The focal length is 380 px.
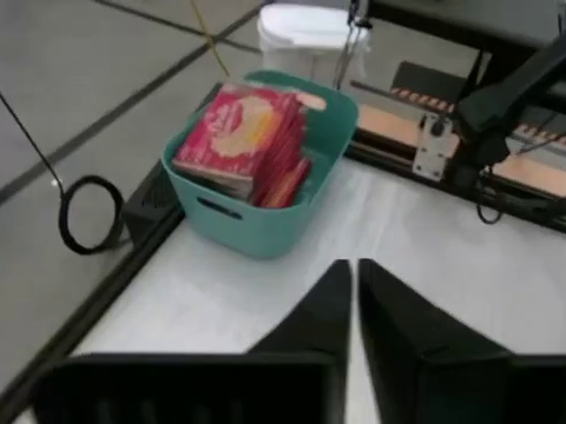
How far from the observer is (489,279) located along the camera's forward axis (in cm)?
50.2

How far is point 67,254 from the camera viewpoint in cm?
145.6

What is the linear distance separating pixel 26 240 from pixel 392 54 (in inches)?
96.37

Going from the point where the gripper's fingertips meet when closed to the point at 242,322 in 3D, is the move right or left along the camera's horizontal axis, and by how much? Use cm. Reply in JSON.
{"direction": "left", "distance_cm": 6.7}

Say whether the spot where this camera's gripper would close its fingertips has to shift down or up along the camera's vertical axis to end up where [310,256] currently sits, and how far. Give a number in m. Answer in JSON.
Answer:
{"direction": "down", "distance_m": 0.039}

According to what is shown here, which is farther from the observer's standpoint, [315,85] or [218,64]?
[218,64]

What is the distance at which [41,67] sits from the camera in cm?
225.7

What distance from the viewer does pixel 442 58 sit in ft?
8.90

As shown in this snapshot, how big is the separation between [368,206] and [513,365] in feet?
1.83

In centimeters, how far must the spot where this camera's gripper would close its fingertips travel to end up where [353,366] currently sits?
35.1

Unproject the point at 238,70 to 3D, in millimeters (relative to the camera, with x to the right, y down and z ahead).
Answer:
(-271, -895, 2445)

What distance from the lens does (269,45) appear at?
4.969ft

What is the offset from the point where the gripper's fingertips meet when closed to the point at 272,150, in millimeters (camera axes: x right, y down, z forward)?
(-32, -98, 378)

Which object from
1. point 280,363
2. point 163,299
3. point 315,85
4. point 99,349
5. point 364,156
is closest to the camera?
point 280,363

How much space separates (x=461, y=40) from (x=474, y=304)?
1.950 ft

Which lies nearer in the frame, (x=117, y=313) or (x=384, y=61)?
(x=117, y=313)

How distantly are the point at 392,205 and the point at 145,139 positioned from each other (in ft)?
5.23

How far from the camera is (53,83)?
2173mm

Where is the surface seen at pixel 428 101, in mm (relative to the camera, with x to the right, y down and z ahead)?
(914, -692, 2315)

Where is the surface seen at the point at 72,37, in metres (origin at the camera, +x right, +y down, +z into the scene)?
(-1.305, -1.094, 2.512)

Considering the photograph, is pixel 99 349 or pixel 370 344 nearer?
pixel 370 344

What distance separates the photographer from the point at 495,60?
77.0 centimetres

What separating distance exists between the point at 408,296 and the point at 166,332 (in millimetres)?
406

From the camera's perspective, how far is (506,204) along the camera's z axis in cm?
58.0

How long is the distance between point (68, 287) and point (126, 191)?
47.2cm

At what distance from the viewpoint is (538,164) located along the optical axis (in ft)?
2.18

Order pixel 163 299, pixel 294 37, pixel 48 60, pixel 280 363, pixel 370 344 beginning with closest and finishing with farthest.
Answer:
pixel 280 363 < pixel 370 344 < pixel 163 299 < pixel 294 37 < pixel 48 60
